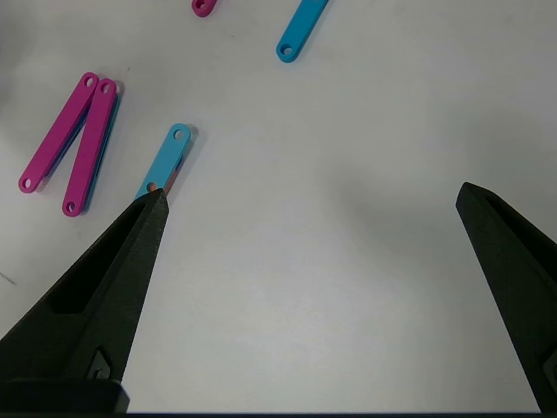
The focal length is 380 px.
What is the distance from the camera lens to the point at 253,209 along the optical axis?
30.6 centimetres

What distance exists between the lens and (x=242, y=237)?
306mm

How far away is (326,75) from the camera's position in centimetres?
30.5

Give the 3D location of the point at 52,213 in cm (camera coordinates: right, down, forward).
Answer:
(-21.3, 0.5, 35.7)

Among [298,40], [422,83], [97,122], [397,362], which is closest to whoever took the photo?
[397,362]

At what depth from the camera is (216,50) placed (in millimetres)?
334

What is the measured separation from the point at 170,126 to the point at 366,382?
0.262 m

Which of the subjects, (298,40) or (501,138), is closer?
(501,138)

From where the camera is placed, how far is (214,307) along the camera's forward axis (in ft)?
0.997

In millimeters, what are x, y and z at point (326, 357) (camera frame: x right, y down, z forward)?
(35, 109, 276)

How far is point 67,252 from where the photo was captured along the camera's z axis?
13.69 inches

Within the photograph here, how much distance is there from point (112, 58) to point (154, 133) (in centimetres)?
9.1

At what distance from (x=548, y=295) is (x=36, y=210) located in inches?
15.98

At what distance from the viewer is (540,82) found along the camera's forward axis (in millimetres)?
265

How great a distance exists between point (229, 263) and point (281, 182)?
0.254 feet

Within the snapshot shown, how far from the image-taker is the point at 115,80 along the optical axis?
0.357m

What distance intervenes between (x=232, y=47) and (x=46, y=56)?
0.202 metres

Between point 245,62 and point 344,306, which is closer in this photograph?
point 344,306

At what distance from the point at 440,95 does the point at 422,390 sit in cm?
21.3

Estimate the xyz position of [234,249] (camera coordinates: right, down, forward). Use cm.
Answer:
(-3.6, 3.3, 30.6)

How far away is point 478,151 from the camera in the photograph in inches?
10.60

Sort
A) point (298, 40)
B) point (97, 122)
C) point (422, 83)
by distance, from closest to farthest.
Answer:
1. point (422, 83)
2. point (298, 40)
3. point (97, 122)

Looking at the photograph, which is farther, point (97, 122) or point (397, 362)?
point (97, 122)
